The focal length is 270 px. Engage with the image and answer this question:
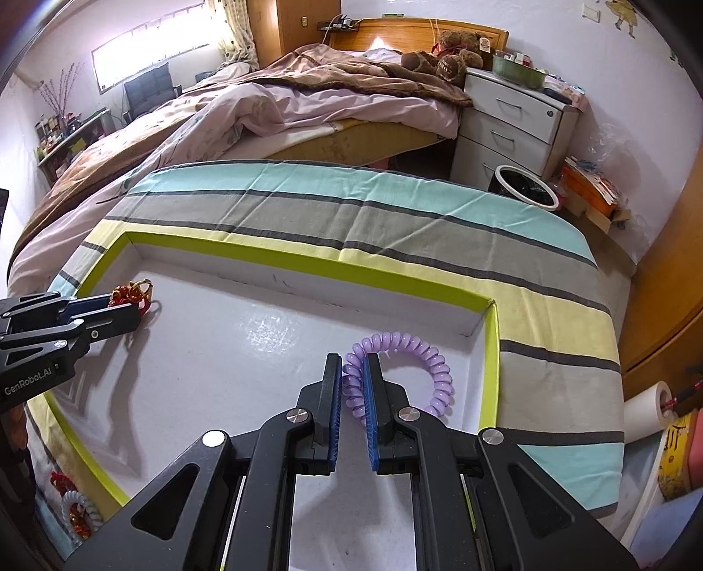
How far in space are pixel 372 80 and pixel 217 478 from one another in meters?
1.07

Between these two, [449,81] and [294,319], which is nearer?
[294,319]

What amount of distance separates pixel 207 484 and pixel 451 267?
17.4 centimetres

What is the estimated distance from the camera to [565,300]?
152 mm

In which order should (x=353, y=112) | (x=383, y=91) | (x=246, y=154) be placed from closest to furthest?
1. (x=246, y=154)
2. (x=353, y=112)
3. (x=383, y=91)

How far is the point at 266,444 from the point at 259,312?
101mm

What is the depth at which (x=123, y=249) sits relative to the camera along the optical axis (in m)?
0.17

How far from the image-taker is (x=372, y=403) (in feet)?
0.28

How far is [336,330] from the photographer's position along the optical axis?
0.480 feet

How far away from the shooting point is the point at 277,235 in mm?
198

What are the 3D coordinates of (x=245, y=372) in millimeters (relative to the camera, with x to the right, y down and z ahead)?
(-55, 41, 133)

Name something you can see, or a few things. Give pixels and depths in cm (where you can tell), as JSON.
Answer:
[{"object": "bed", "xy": [264, 110], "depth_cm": 55.3}, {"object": "red bracelet", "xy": [132, 292]}, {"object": "purple spiral coil bracelet", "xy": [422, 356]}, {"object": "bin", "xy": [525, 185], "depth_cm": 75.3}]

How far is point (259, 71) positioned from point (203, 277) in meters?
2.08

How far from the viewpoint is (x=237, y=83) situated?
47.81 inches

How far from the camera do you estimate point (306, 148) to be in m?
0.66

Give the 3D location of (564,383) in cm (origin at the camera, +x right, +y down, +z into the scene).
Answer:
(12.9, 5.3, 11.8)

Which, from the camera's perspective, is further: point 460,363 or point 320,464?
point 460,363

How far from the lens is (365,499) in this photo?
95 millimetres
